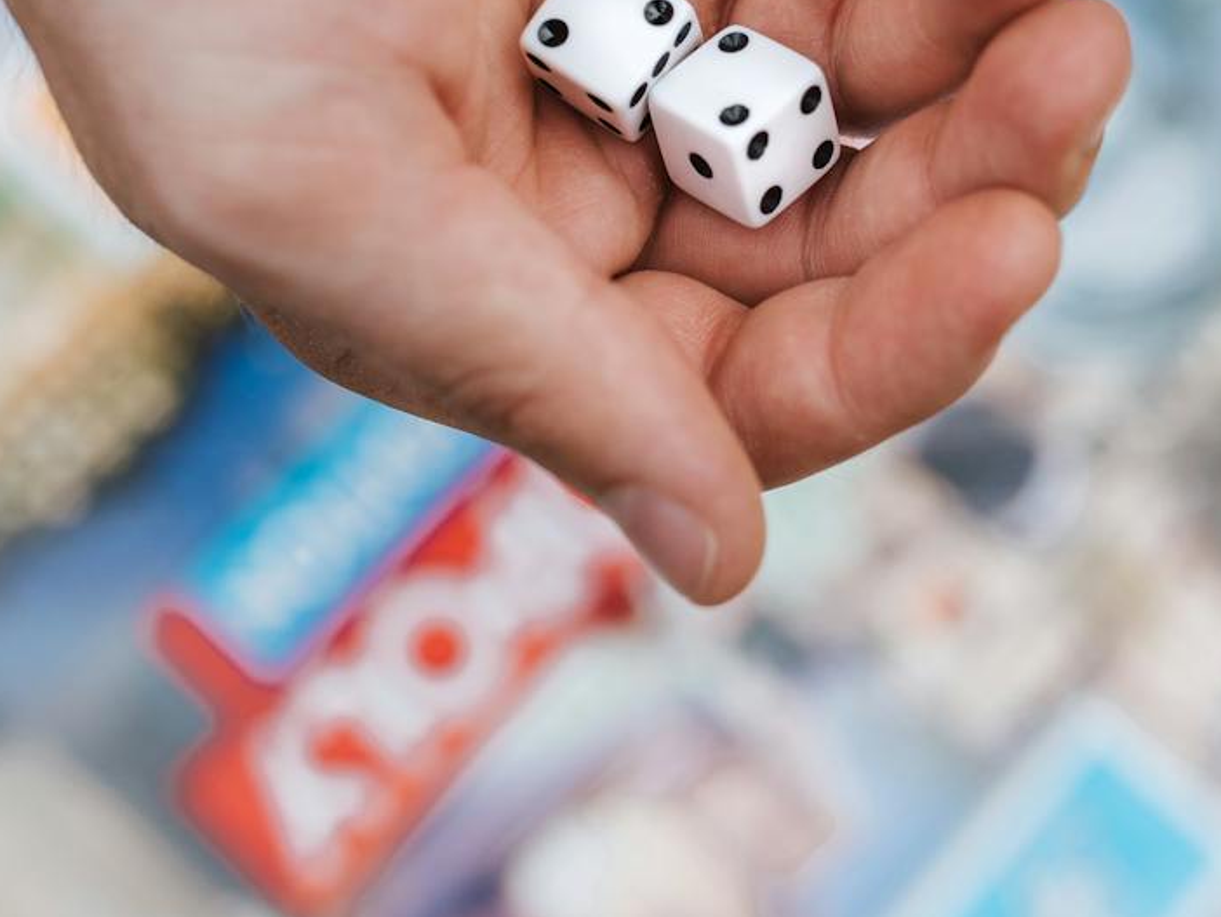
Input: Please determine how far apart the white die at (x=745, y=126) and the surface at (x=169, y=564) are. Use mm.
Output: 127 millimeters
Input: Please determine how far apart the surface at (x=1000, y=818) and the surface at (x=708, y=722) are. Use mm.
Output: 43 millimeters
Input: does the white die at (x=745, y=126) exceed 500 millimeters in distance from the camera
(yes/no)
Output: no
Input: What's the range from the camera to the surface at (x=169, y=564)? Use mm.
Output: 360 millimeters
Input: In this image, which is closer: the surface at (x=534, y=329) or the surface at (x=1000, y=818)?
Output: the surface at (x=534, y=329)
